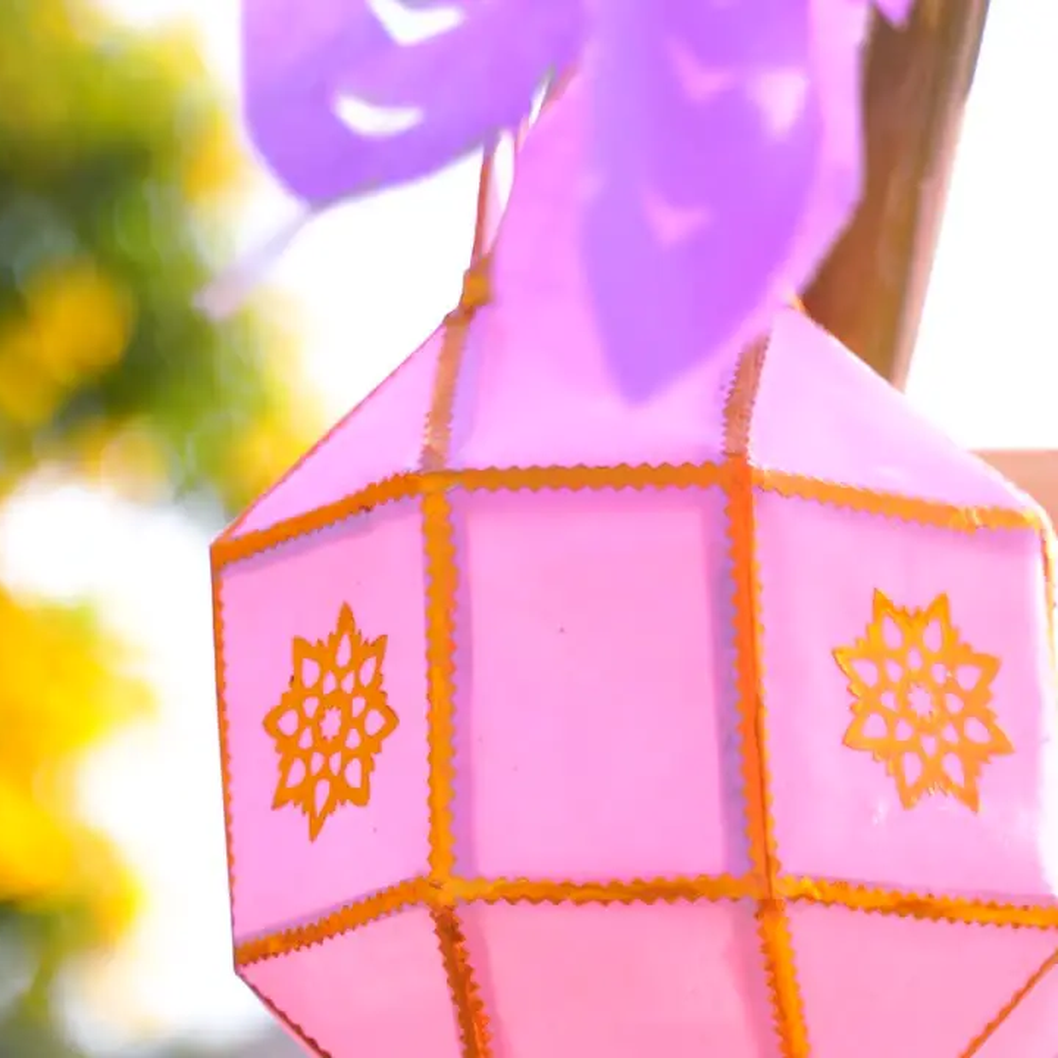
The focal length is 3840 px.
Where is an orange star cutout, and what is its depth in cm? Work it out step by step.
Position in the image: (331, 723)
Edges: (307, 838), (351, 607)
Size in pixels = √((351 − 307)² + (838 − 607)²) = 235 px
Physical size ≈ 5.5 cm
Depth = focal length × physical size / size in pixels = 3840 × 5.5 / 235 = 89.9 cm
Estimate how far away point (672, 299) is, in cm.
65.3
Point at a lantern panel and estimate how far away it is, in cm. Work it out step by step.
Position in the image: (325, 716)
Edges: (303, 919), (347, 520)
Size in pixels = √((347 − 303)² + (919 − 520)²) = 401 px
Physical size ≈ 9.4 cm
Depth = focal length × physical size / size in pixels = 3840 × 9.4 / 401 = 90.0 cm
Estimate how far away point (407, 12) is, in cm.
76.8
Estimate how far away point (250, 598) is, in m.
0.92
